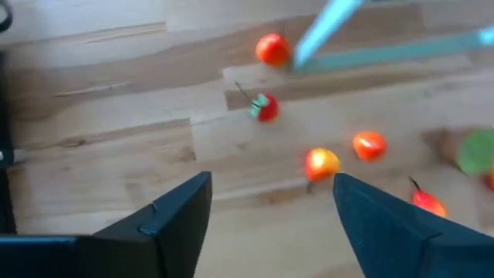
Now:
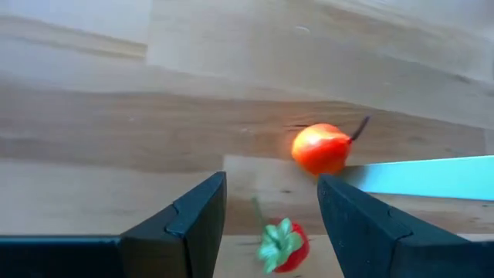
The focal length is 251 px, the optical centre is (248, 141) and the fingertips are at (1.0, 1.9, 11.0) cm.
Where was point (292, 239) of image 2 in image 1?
[263, 101]
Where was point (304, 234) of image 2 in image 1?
[272, 99]
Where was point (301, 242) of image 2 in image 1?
[269, 101]
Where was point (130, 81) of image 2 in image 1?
[163, 43]
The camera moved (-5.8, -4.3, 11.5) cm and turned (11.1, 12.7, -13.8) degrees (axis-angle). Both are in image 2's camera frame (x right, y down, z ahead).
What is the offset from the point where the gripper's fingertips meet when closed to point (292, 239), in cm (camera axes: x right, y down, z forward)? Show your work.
In image 1: (263, 101)
Lens distortion: small
Without the rotation = (263, 101) rotated by (-11.1, -12.7, 13.8) degrees = (211, 148)
Shift in y = 148 − 239 = -91 px
Pixels from centre = 148 − 141 = 7 px
Depth = (focal length × move down − pixels from centre × move ahead) / shift = (251 × (-4.3) − 7 × 11.5) / (-91) = (-1079.3 − 80.5) / (-91) = -1159.8 / (-91) = 12.7 cm
Right of the camera = (x − centre x) × depth / focal length = (292 − 248) × 12.7 / 251 = 2.2 cm
Down from the camera = (y − centre y) × depth / focal length = (239 − 141) × 12.7 / 251 = 5.0 cm
Offset = (right, down, depth) − fingertips = (2.2, 5.0, 12.7) − (1.0, 1.9, 11.0) = (1.2, 3.1, 1.7) cm
Between the fingers? no
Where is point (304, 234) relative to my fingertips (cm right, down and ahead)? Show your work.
In image 1: (272, 99)
Lens distortion: small
Without the rotation = (272, 99) rotated by (-11.1, -12.7, 13.8) degrees = (220, 148)
Shift in y = 148 − 234 = -86 px
Pixels from centre = 148 − 141 = 7 px
Depth = (focal length × move down − pixels from centre × move ahead) / shift = (251 × (-4.3) − 7 × 11.5) / (-86) = (-1079.3 − 80.5) / (-86) = -1159.8 / (-86) = 13.5 cm
Right of the camera = (x − centre x) × depth / focal length = (304 − 248) × 13.5 / 251 = 3.0 cm
Down from the camera = (y − centre y) × depth / focal length = (234 − 141) × 13.5 / 251 = 5.0 cm
Offset = (right, down, depth) − fingertips = (3.0, 5.0, 13.5) − (1.0, 1.9, 11.0) = (2.0, 3.1, 2.5) cm
Between the fingers? no
